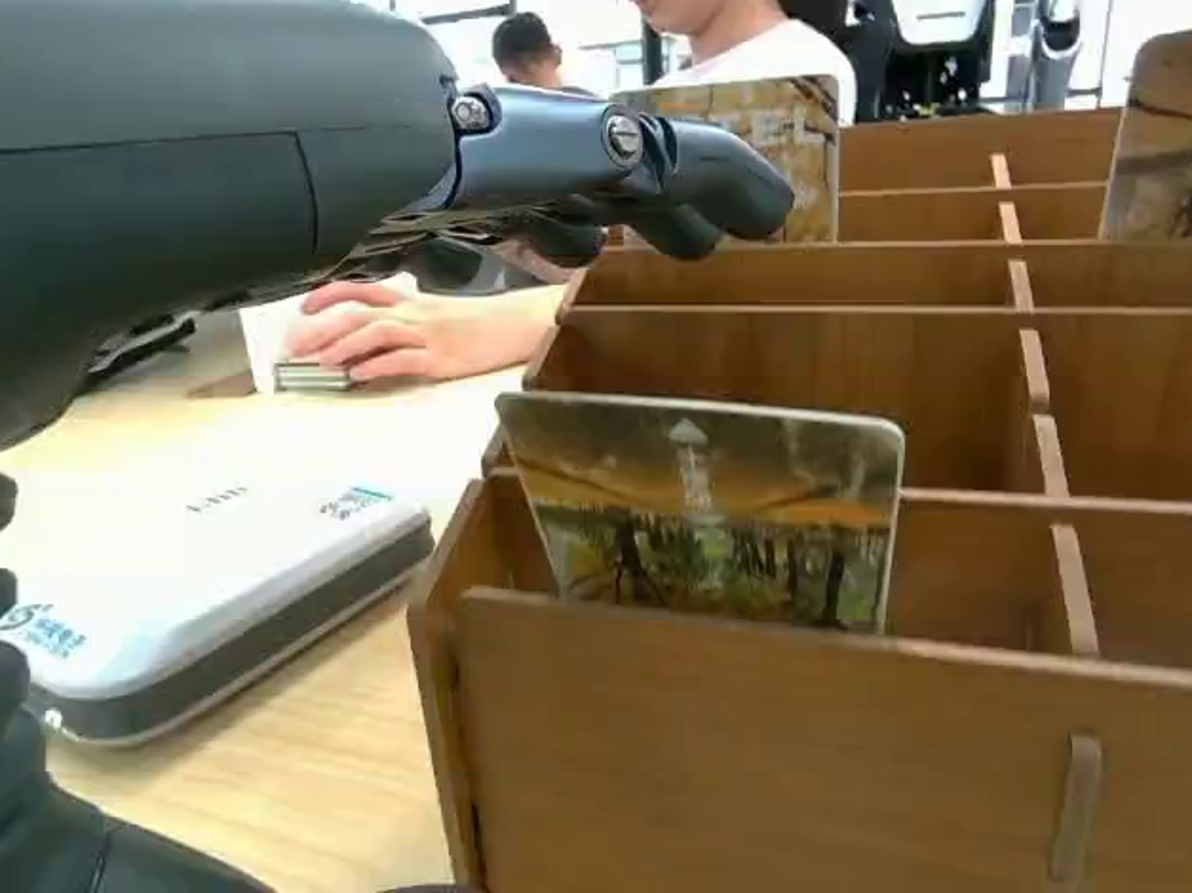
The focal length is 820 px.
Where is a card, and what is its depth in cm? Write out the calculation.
Pixel: (715, 504)
Edge pixels: (523, 486), (894, 528)
Size in the image = sqrt((894 - 523)^2 + (528 - 486)^2) = 373 px
Real size: about 5.1 cm
Distance from the camera = focal length * real size / size in the image = 820 * 5.1 / 373 = 11.2 cm
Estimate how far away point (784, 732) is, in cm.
11.7
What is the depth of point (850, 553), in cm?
10.8
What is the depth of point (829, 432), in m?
0.093
